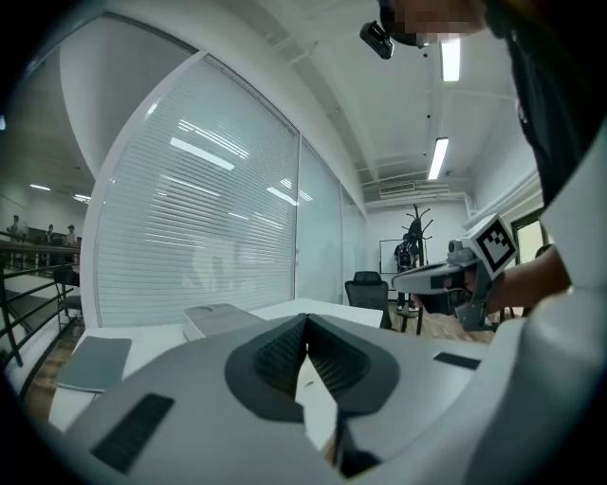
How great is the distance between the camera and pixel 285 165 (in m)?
1.04

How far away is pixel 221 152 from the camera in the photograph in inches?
23.73

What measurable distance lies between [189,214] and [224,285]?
1.144 ft

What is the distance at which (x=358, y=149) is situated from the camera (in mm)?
2621

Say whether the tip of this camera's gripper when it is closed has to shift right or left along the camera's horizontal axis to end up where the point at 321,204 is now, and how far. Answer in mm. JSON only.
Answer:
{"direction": "right", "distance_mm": 173}

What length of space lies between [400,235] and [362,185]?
165.6 cm

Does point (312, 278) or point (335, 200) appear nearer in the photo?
point (312, 278)

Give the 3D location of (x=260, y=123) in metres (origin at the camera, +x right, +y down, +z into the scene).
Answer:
(-0.308, -0.851, 0.819)

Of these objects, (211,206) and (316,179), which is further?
(316,179)

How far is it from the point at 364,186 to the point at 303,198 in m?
3.10

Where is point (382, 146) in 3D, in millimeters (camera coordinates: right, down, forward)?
(1596, -1963, 2358)

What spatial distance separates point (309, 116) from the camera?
141.9cm

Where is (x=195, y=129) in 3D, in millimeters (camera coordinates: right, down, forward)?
(-514, -544, 475)

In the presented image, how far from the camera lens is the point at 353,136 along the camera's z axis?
2.33 m

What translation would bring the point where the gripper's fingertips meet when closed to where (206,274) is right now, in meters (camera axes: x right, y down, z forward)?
(-0.425, 0.081, 0.426)

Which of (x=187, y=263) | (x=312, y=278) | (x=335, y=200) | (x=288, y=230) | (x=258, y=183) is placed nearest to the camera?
(x=187, y=263)

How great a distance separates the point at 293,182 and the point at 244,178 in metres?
0.47

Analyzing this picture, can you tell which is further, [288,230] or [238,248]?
[288,230]

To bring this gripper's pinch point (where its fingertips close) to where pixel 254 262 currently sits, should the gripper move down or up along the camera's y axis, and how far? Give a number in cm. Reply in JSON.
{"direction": "down", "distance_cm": 5.6}

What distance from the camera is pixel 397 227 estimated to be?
3.36 metres

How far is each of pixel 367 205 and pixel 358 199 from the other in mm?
803

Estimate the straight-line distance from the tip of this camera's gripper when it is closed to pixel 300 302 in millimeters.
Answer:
899

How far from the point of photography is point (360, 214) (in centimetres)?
317.8

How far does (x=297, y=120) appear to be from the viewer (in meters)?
1.20

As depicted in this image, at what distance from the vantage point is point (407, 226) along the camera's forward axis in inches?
126.97

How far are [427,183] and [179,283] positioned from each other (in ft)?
14.44

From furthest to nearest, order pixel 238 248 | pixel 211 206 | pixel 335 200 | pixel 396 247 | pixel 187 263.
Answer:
pixel 396 247, pixel 335 200, pixel 238 248, pixel 211 206, pixel 187 263
